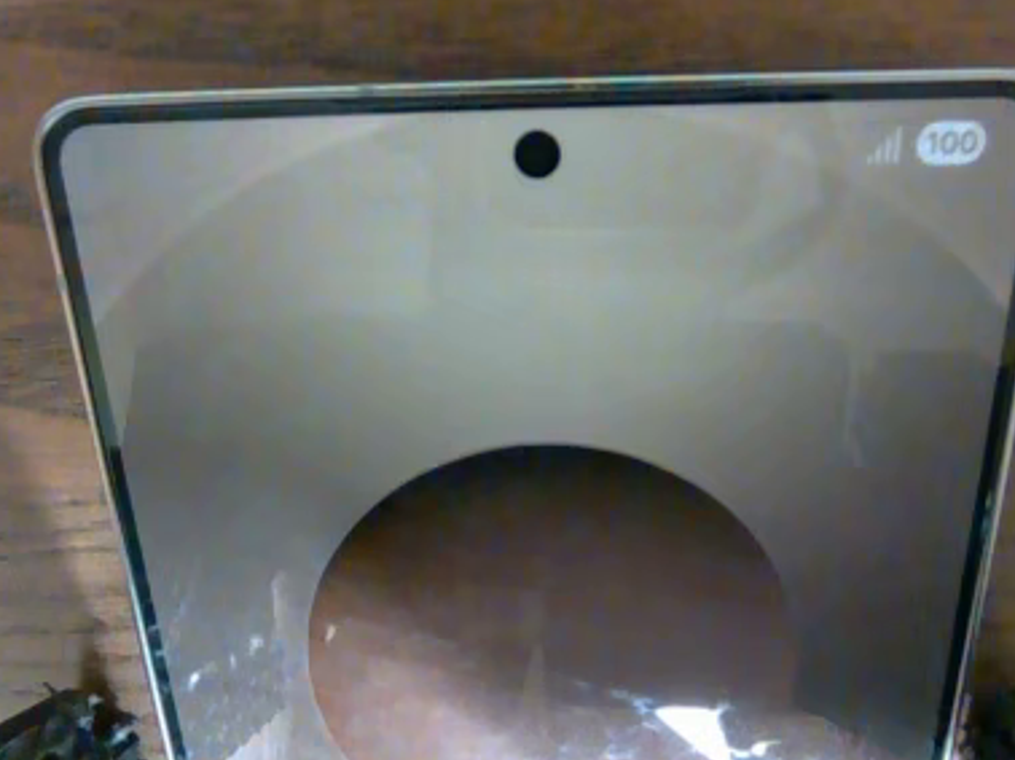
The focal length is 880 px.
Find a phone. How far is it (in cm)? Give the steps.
Pixel: (551, 350)
Opposite edges: (115, 509), (1001, 491)
Size in the image = sqrt((1001 - 115)**2 + (509 - 491)**2) = 886 px
Physical size ~ 8.7 cm
Depth = focal length * physical size / size in the image = 880 * 8.7 / 886 = 8.6 cm
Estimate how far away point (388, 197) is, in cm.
7.5
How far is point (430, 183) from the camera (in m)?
0.07
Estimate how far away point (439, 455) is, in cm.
8.3
